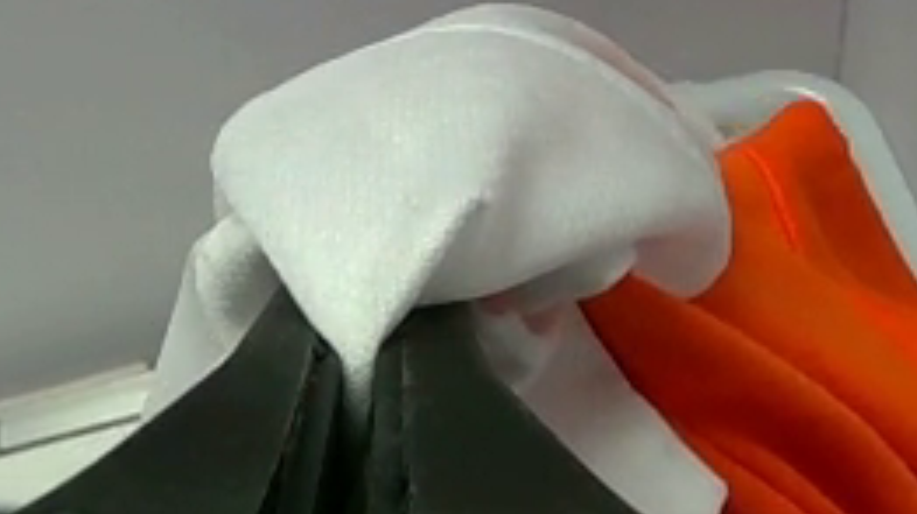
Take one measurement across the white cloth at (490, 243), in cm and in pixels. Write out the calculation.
Real size ≈ 5.3 cm
Endpoints: (216, 185), (702, 289)
Size in pixels = √((702 - 216)² + (289 - 185)²) = 497 px
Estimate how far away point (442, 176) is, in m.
0.126
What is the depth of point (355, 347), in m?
0.109
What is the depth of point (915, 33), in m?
0.475
